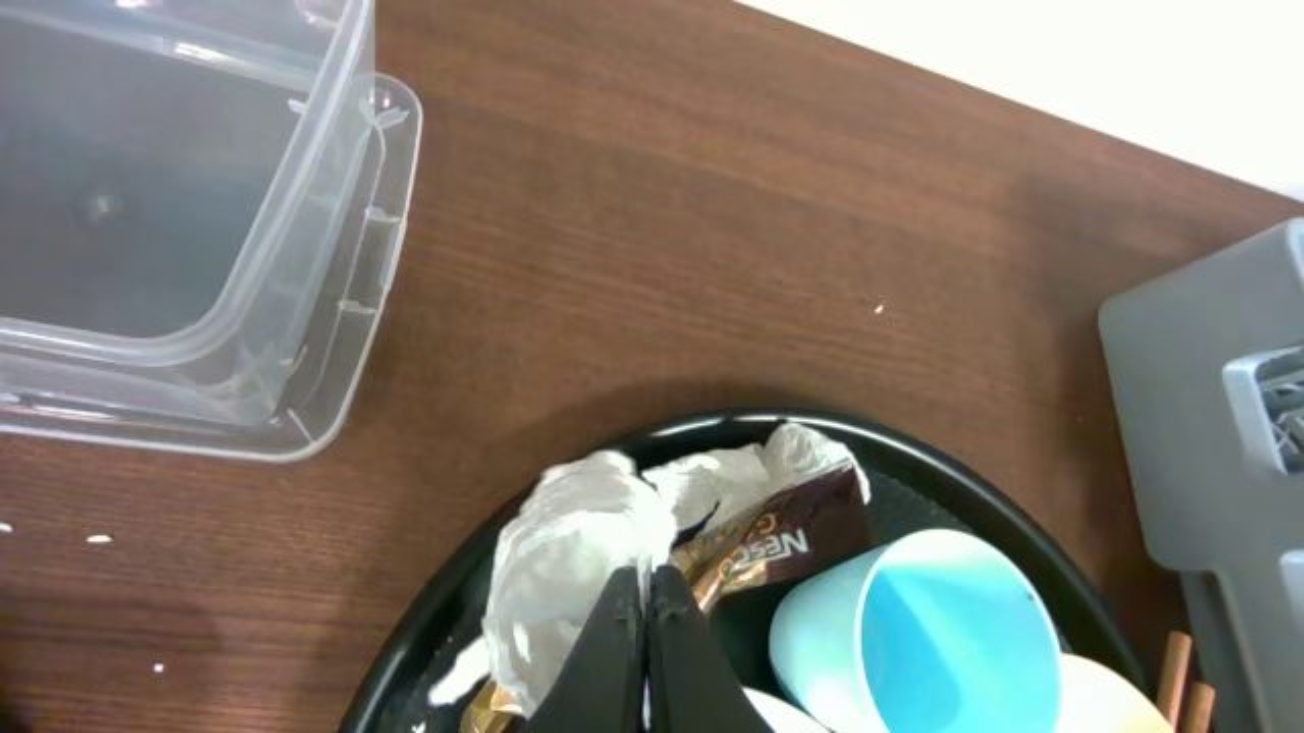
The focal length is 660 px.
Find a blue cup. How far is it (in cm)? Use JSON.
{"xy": [911, 634], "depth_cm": 26.0}
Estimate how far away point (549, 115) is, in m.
0.354
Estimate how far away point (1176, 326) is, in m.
0.366
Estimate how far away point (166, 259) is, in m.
0.270
